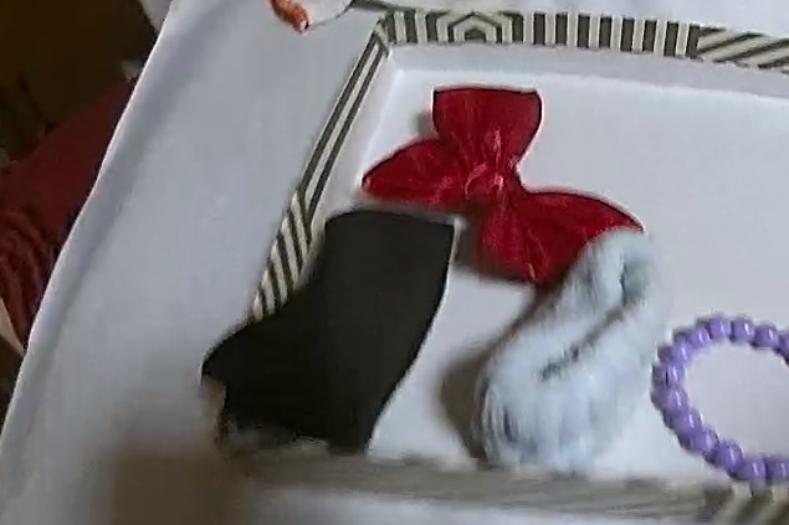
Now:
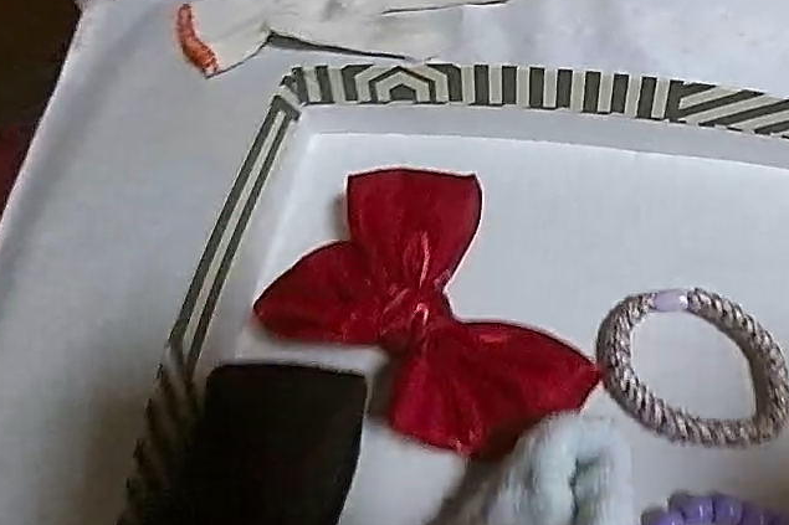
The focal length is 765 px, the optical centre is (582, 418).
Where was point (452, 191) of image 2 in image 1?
[518, 102]
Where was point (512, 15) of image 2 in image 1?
out of view
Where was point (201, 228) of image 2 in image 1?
[303, 140]
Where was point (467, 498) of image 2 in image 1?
[533, 322]
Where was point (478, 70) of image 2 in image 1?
[537, 17]
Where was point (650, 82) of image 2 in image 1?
[673, 26]
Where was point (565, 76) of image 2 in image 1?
[606, 22]
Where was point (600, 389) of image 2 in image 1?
hidden
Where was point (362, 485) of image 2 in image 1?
[447, 310]
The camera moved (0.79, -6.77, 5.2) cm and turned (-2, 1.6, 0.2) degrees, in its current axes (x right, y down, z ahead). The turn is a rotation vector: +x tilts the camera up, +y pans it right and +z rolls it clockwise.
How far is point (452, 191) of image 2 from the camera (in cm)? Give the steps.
Match in image 1: (518, 102)
Lens distortion: too large to triangulate
Depth ≈ 24.3 cm
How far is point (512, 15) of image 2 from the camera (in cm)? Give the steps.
Match in image 1: out of view, so can't triangulate
Depth ≈ 33.2 cm
